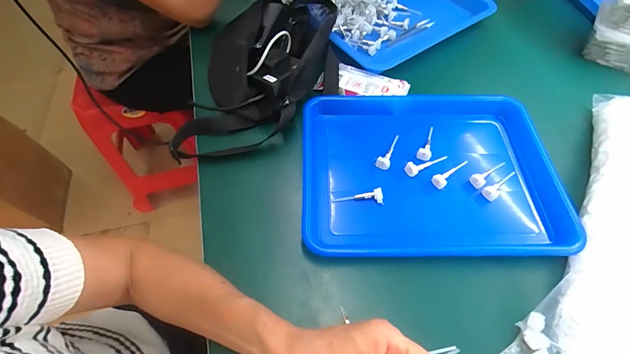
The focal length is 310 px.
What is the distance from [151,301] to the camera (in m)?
0.311

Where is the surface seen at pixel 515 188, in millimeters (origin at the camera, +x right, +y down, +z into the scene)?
(276, 16, 426)

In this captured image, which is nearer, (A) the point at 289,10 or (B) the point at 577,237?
(B) the point at 577,237

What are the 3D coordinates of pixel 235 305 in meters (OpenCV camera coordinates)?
(-0.070, 0.113, 0.271)

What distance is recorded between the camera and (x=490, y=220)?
1.327 feet

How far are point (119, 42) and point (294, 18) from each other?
0.386 metres

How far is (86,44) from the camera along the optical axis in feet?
2.156

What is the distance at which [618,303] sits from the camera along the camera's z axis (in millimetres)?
338

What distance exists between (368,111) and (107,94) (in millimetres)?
670

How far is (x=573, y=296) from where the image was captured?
0.341m

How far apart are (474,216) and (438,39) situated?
35.8cm

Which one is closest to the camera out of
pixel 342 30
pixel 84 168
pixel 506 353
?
pixel 506 353

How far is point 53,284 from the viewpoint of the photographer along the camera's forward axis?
0.241 m

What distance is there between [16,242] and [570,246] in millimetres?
538

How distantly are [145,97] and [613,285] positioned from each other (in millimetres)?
917

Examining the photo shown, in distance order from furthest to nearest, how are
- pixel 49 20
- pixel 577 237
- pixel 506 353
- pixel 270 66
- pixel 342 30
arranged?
pixel 49 20 → pixel 342 30 → pixel 270 66 → pixel 577 237 → pixel 506 353

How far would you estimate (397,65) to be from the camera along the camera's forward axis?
0.534m

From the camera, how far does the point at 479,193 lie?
420 millimetres

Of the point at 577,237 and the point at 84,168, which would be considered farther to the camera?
the point at 84,168

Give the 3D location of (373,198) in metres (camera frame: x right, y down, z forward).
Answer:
(0.077, 0.028, 0.405)

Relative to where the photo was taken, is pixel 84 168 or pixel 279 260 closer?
pixel 279 260

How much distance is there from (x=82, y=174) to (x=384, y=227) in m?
1.550

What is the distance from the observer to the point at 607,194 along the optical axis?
0.376 metres
